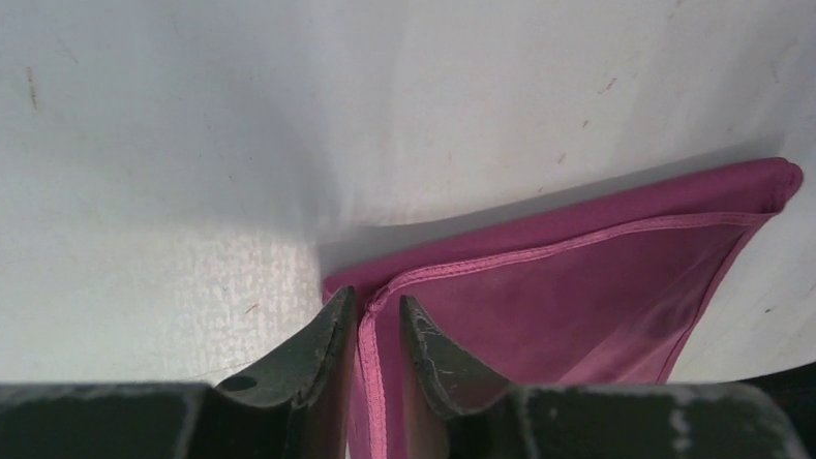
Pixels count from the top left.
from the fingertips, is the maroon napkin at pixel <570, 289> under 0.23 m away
Yes.
